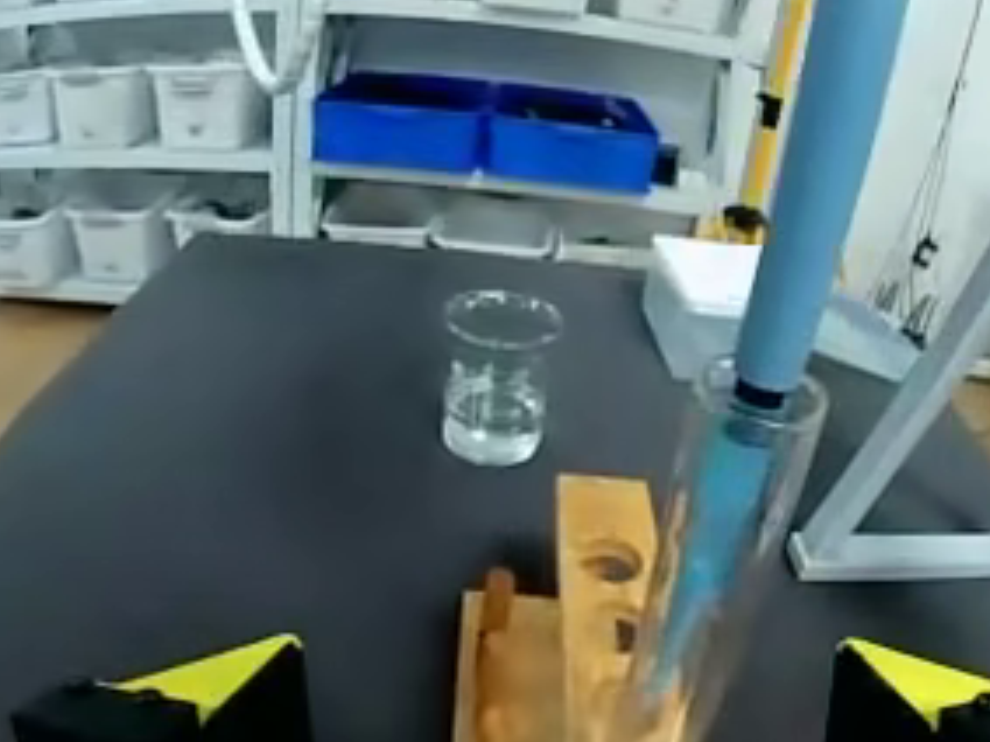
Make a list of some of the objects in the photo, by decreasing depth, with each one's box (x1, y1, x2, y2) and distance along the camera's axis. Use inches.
1. white storage bin: [322, 186, 437, 248], 79.9 in
2. white metal shelf: [311, 161, 717, 217], 73.2 in
3. white storage bin: [63, 175, 175, 287], 69.7 in
4. blue plastic bin: [486, 84, 658, 192], 65.2 in
5. blue plastic bin: [315, 74, 493, 175], 63.6 in
6. white storage bin: [147, 60, 262, 150], 63.0 in
7. white storage bin: [52, 66, 154, 147], 62.0 in

